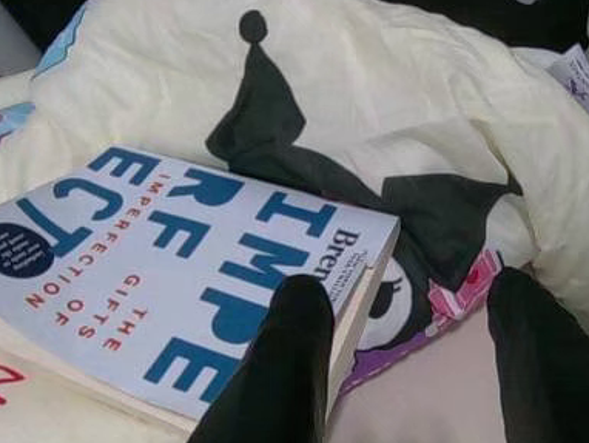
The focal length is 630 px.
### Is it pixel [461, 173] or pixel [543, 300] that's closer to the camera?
Of pixel [461, 173] and pixel [543, 300], the lower depth value goes to pixel [543, 300].

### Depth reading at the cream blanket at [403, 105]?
The photo places the cream blanket at [403, 105] at a depth of 0.307 m.

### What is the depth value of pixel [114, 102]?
As far as I can tell, pixel [114, 102] is 0.400 m from the camera.

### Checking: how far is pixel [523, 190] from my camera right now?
From where the picture was taken, pixel [523, 190] is about 0.306 m away.

